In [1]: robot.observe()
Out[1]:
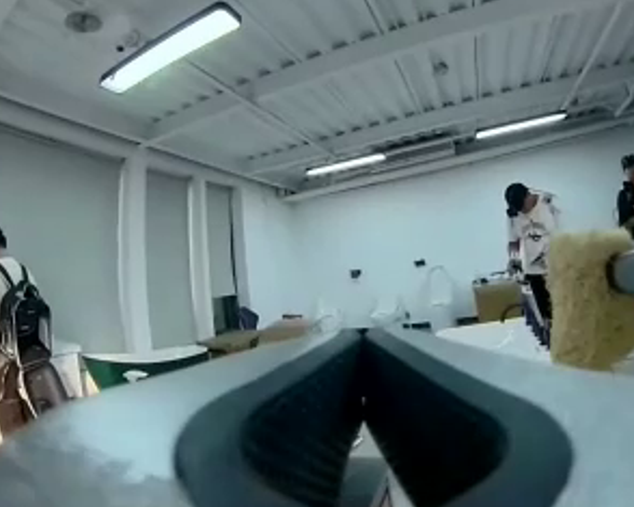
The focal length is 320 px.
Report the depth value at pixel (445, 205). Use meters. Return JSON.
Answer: {"result_m": 4.40}
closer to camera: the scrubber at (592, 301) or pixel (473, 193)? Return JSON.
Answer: {"result": "scrubber at (592, 301)"}
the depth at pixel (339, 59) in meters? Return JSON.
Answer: {"result_m": 2.10}
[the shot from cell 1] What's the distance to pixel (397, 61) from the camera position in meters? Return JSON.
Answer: {"result_m": 2.33}
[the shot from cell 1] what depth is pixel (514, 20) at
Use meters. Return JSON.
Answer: {"result_m": 1.56}
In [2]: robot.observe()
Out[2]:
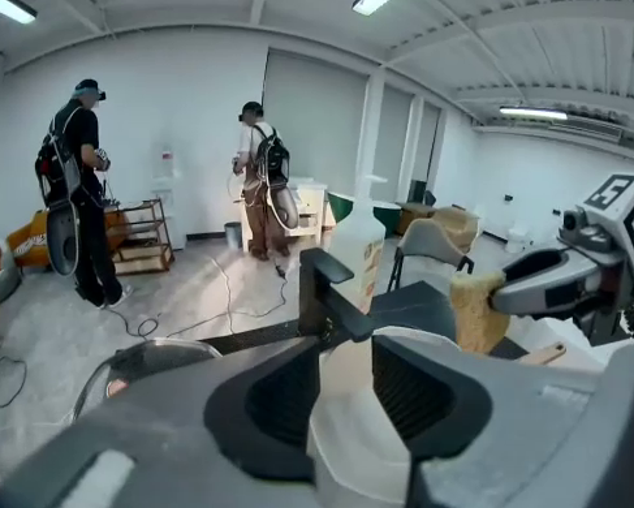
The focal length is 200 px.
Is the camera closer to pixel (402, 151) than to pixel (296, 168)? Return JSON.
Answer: {"result": false}
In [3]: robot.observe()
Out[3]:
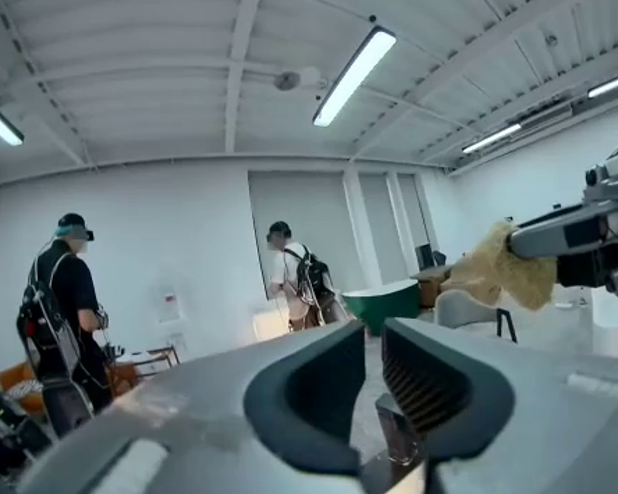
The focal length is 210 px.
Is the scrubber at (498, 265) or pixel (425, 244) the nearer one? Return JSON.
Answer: {"result": "scrubber at (498, 265)"}
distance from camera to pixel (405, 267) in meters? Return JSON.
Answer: {"result_m": 3.55}
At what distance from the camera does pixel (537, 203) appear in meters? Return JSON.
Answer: {"result_m": 2.36}
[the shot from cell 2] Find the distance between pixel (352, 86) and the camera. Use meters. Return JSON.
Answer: {"result_m": 2.24}
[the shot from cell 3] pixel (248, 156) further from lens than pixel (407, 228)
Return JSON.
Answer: {"result": false}
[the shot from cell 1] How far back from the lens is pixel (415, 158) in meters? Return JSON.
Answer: {"result_m": 4.27}
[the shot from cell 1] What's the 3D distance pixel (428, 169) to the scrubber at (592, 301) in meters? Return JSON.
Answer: {"result_m": 4.53}
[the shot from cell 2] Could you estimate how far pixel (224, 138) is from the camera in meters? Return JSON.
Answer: {"result_m": 2.02}
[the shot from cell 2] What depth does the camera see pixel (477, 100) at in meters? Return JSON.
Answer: {"result_m": 2.05}
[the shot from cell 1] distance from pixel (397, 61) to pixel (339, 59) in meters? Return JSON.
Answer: {"result_m": 0.60}
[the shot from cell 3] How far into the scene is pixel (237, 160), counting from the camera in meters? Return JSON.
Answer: {"result_m": 2.68}
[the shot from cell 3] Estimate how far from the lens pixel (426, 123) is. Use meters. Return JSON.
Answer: {"result_m": 2.40}
